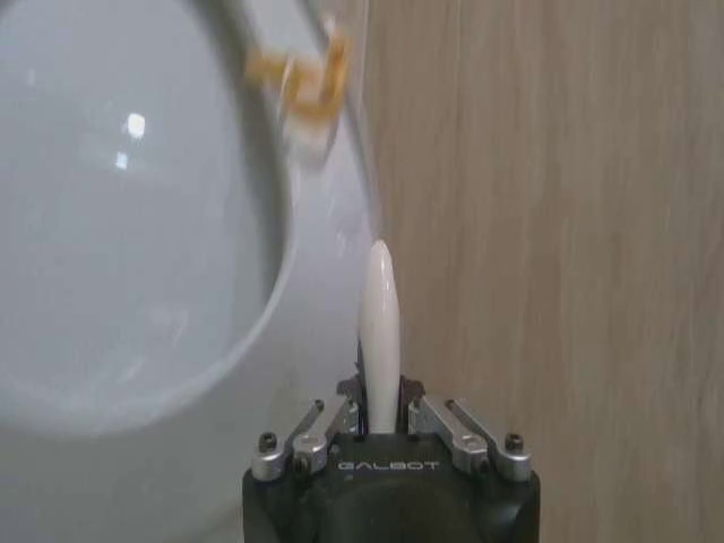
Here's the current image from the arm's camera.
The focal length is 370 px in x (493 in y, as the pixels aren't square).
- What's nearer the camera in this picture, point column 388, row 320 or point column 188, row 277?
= point column 388, row 320
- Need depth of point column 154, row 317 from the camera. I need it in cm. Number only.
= 26.2
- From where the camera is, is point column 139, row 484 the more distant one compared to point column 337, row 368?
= No.
